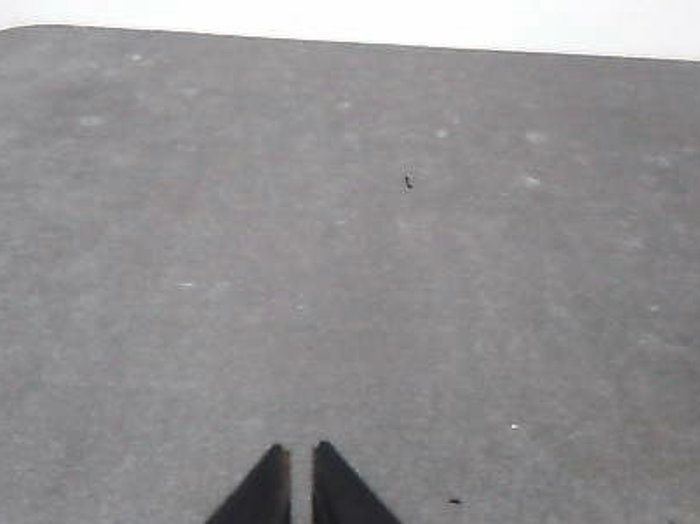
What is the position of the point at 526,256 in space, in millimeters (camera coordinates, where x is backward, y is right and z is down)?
(-415, 91, -3)

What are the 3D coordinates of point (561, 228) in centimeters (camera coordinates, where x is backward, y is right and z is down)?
(-44.4, 11.6, -1.8)

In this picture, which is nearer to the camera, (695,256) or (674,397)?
(674,397)

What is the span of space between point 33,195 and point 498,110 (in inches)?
13.19

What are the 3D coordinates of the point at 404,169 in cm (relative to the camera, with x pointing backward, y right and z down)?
(-49.5, 3.4, -5.7)

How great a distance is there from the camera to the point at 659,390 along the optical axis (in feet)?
1.08

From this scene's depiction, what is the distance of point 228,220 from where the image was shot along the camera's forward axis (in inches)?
16.69

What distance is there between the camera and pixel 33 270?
0.37m

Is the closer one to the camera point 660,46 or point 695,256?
point 695,256

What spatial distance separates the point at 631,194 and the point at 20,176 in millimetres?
360

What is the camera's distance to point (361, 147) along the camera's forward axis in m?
0.52

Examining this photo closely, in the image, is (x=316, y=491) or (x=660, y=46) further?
(x=660, y=46)

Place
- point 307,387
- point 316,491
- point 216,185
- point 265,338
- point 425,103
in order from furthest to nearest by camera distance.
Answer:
point 425,103 → point 216,185 → point 265,338 → point 307,387 → point 316,491

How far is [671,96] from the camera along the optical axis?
642 millimetres

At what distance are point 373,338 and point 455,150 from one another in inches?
8.60

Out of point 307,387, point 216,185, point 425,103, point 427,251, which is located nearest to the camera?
point 307,387

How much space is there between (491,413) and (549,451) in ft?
0.09

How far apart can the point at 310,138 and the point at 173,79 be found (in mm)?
147

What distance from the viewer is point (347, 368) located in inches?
12.84

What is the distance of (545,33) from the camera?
28.03 inches

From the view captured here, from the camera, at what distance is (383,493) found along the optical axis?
27.0 cm

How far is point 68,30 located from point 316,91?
0.815 ft

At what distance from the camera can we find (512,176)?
1.634 feet
